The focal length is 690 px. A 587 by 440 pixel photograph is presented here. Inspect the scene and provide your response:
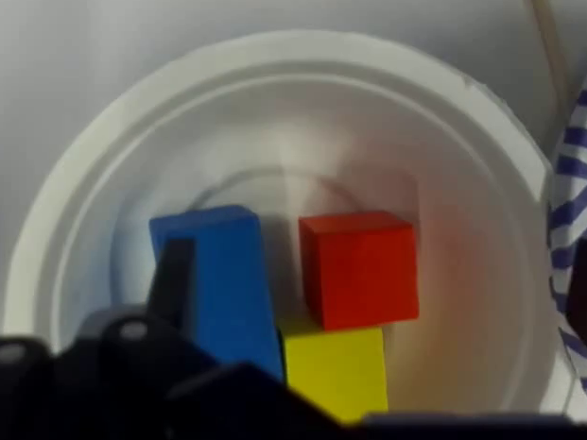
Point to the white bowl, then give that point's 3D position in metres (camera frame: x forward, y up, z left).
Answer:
[303,51], at (0.181, 0.045, -0.003)

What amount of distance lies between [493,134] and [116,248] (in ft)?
0.399

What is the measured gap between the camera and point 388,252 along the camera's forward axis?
21.9 centimetres

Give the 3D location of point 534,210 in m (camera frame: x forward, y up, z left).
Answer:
(0.203, 0.003, -0.069)

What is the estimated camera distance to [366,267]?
0.719 ft

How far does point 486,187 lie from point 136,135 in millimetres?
105

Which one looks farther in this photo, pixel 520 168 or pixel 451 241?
pixel 451 241

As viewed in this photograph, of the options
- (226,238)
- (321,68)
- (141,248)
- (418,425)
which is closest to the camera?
(418,425)

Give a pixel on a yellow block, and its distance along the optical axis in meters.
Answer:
[339,373], 0.220 meters

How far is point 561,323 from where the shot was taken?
8.12 inches

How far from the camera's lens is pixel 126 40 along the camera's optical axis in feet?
0.748

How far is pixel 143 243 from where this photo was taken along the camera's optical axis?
231 millimetres

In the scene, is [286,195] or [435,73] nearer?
[435,73]

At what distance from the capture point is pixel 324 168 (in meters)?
0.241

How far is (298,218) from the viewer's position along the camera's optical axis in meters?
0.242

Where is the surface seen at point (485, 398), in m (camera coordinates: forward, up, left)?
(0.222, -0.055, -0.059)

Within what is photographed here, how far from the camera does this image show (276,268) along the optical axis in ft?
0.794

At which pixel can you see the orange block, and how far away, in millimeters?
(364, 273), 219 millimeters

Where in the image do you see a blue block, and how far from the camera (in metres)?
(231, 286), 0.212 metres

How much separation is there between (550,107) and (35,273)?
19.0 cm

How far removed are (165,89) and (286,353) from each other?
89 mm
